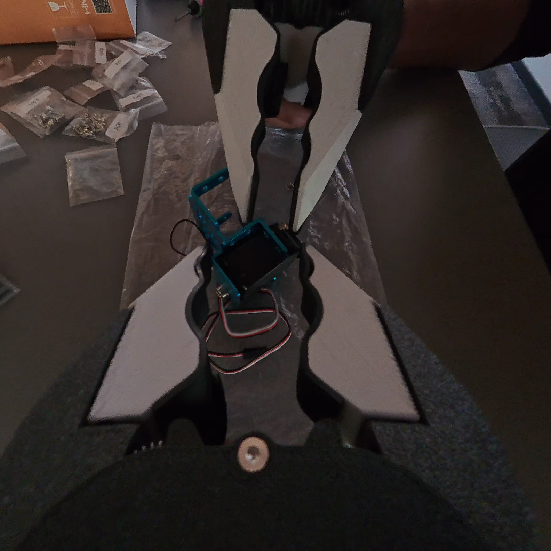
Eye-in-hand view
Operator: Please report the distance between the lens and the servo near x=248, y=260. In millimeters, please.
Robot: Approximately 139 mm.
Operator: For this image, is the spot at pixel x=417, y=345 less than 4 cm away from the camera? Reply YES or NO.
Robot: NO
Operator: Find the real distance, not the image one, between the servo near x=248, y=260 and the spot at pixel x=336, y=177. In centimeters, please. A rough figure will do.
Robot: Looks like 14 cm.
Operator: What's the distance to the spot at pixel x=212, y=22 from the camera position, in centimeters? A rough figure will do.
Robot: The camera is 13 cm from the spot at pixel x=212, y=22.
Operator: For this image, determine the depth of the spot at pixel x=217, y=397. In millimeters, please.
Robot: The depth is 158 mm.
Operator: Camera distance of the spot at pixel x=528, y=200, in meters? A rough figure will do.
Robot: Depth: 0.25 m.
